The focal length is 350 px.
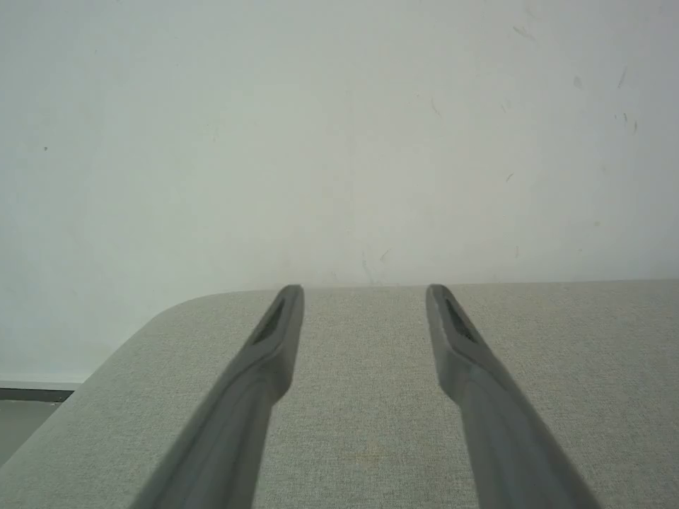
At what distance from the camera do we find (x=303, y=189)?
1.940 feet

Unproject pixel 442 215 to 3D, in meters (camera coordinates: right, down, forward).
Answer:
(0.173, -0.065, 0.573)

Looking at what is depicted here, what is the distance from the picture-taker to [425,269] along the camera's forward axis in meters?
0.63

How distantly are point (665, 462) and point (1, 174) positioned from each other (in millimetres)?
988

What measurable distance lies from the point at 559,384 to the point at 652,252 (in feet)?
1.54

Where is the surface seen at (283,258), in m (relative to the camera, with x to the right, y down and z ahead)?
(-0.103, 0.008, 0.660)

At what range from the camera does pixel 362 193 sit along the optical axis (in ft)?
1.89

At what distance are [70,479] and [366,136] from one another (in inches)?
19.72

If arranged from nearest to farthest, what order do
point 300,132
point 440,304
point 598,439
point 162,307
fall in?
point 440,304
point 598,439
point 300,132
point 162,307

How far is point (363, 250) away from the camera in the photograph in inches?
24.75

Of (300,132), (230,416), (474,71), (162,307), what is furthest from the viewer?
(162,307)

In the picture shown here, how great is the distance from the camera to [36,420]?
2.808 feet

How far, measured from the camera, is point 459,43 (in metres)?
0.45

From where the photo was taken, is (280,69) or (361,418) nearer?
(361,418)

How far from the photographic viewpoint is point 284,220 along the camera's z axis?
622 millimetres

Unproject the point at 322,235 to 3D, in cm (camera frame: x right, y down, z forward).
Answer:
(-3.0, -3.3, 62.7)

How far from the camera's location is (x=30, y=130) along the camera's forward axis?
613 millimetres

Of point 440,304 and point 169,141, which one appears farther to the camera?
point 169,141

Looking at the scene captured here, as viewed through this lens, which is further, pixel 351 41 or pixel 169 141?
pixel 169 141

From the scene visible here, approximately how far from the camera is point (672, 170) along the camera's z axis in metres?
0.48

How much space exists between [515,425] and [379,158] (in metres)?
0.52

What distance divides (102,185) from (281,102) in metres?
0.36

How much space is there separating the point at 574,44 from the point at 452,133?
20.0 centimetres
